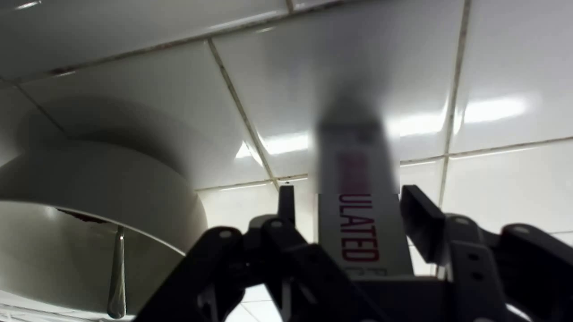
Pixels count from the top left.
- Tell me the distance from the viewpoint to pixel 496,146.
- 0.190 metres
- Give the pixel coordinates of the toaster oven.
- can't see any toaster oven
- How far away from the viewer does the carton sit?
- 0.143 metres
- Would you say pixel 154,70 sits under 0.07 metres away from the camera? (yes/no)
- no
- How far does the spoon lie from the point of view of this shot?
- 0.236 metres
